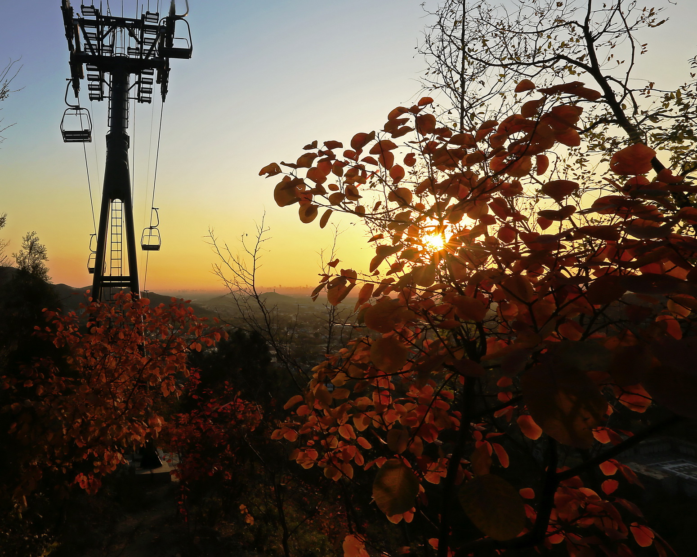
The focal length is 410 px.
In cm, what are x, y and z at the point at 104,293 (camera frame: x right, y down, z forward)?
(-612, 37, 1026)

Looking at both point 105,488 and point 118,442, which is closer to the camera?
point 118,442

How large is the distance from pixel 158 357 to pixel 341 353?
5.67m

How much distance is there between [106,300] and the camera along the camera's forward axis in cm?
1004

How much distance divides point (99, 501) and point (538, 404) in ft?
38.2

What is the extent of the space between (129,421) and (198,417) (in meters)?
4.49

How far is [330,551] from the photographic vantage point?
866 centimetres

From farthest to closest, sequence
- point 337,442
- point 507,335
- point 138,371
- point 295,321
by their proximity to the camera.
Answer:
point 138,371, point 295,321, point 337,442, point 507,335

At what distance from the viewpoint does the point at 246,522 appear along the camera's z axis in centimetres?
944

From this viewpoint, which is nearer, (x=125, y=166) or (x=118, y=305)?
(x=118, y=305)

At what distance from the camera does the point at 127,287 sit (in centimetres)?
1003

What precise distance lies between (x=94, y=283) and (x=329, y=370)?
1032 cm

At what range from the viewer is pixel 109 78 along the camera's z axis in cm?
1058

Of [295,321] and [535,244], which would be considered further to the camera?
[295,321]

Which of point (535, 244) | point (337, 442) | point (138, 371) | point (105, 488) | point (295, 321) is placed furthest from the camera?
point (105, 488)

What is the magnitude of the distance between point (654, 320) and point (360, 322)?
0.82 meters

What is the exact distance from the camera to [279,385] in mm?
12844

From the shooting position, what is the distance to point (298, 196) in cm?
141

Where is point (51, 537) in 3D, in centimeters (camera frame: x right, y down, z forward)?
(-500, 437, 691)

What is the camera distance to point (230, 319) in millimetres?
5133

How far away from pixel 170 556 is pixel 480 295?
30.4 ft

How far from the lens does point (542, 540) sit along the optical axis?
1153 mm

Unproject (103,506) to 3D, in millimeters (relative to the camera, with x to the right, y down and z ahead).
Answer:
(-5642, 5249, 9430)
